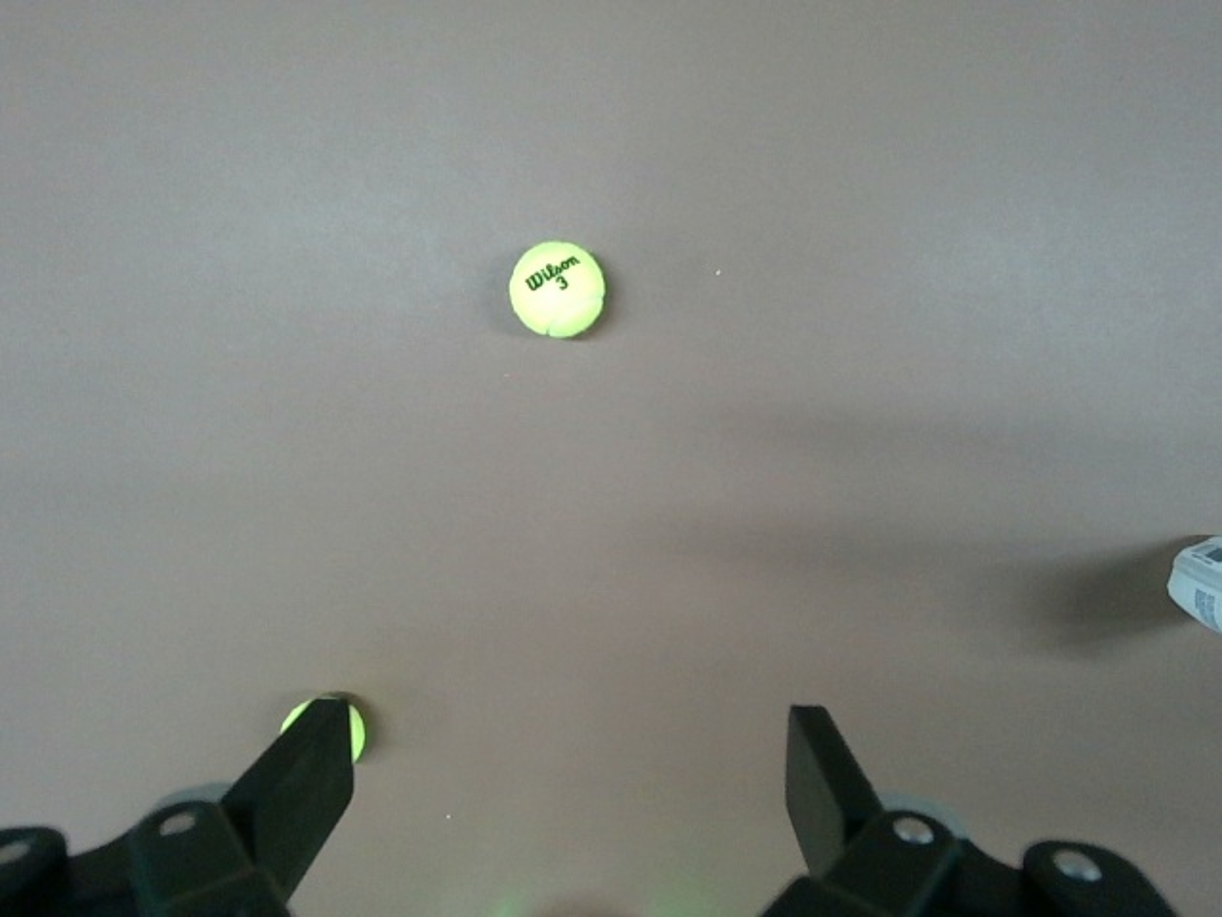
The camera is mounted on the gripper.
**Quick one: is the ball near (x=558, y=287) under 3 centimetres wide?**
No

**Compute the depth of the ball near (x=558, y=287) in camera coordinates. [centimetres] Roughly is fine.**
52 centimetres

